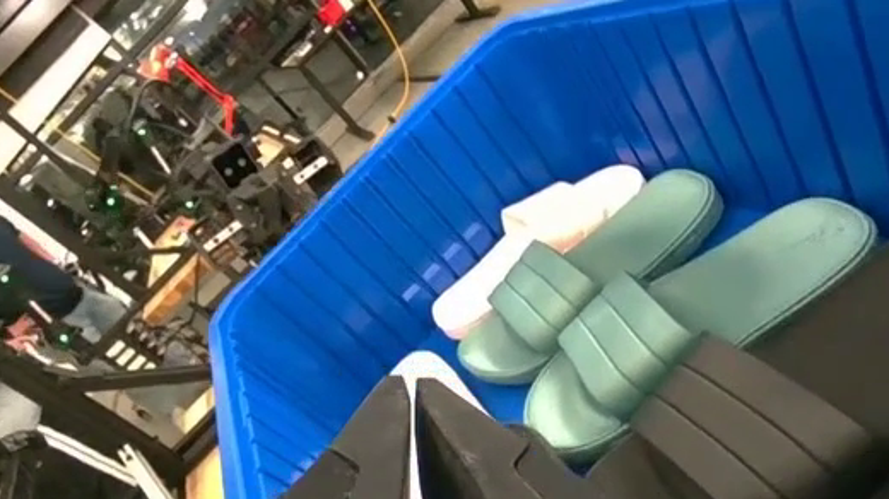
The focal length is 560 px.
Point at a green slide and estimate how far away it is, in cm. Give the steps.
Position in the image: (655, 231)
Edge pixels: (463, 365), (705, 176)
Size in the image = sqrt((705 - 463)**2 + (365 - 176)**2) = 307 px
True size ~ 26.4 cm
Distance from the camera = focal length * true size / size in the image = 560 * 26.4 / 307 = 48.2 cm
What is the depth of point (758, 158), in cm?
42.7
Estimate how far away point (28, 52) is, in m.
4.06
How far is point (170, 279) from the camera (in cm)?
187.1
